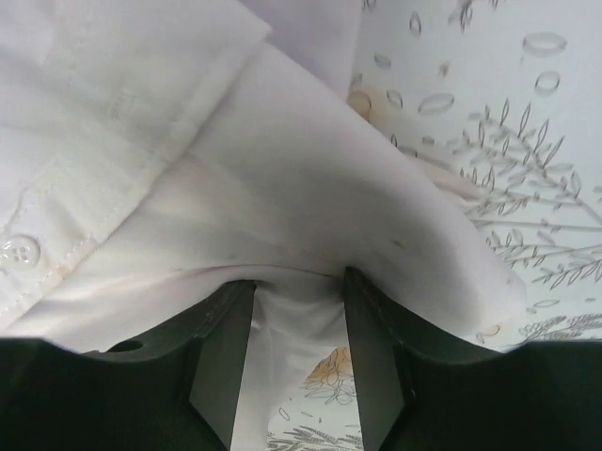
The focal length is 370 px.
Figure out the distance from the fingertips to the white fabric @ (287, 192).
3.9 centimeters in a straight line.
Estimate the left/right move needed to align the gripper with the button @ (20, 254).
Just about 10.0 centimeters left.
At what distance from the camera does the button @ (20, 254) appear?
The depth is 13.2 centimeters.
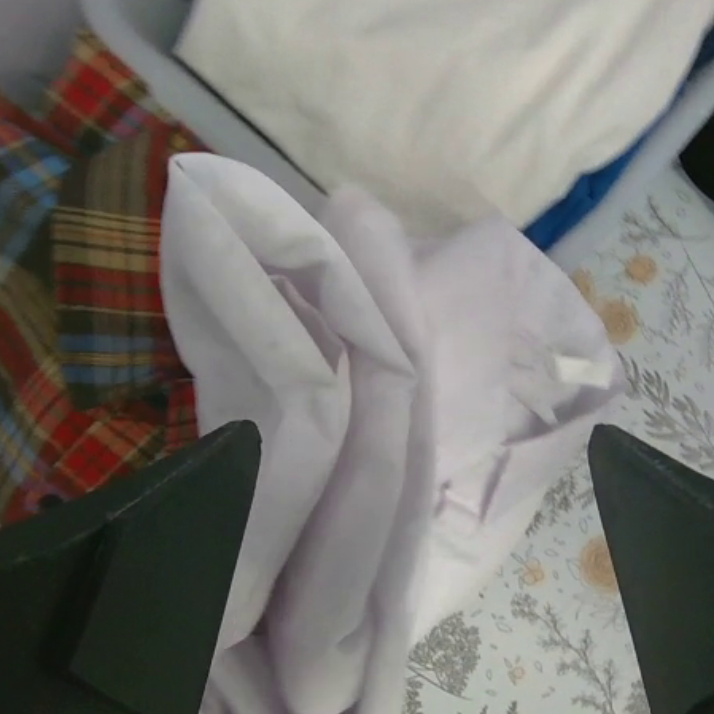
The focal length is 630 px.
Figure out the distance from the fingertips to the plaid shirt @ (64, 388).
19.4 centimeters in a straight line.
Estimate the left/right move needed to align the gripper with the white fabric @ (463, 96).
Just about 1.6 centimeters right.
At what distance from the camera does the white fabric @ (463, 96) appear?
The depth is 28.7 centimeters.
